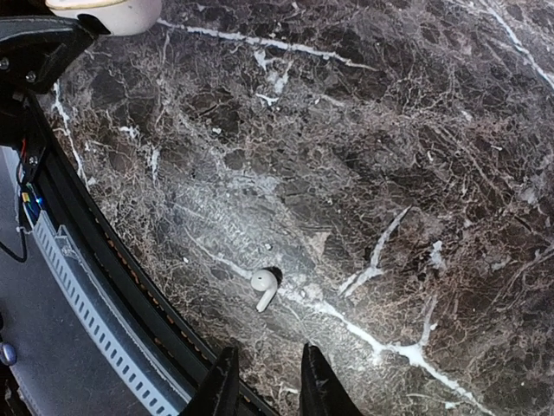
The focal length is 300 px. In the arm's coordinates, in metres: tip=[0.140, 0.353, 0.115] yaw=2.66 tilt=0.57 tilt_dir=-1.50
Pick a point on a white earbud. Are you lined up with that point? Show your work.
White earbud: pixel (264, 287)
Spot straight below the gripper: (320, 291)
Offset right in the image ~ -0.036 m
Offset up in the image ~ 0.002 m
Image right, in the arm's axes = (cos(yaw), sin(yaw)) = (cos(2.66), sin(2.66)) = (-0.886, 0.463)
Image up, in the arm's axes = (-sin(yaw), cos(yaw)) = (-0.463, -0.886)
Move = offset right * image right + offset up * image up = -0.036 * (-0.886, 0.463) + 0.002 * (-0.463, -0.886) = (0.031, -0.018) m
New position = tip + move = (0.140, 0.353) + (0.031, -0.018) = (0.171, 0.335) m
Length of the move = sqrt(0.031**2 + (-0.018)**2) = 0.036 m
Lined up (within 0.02 m)? 0.036 >= 0.02, so no
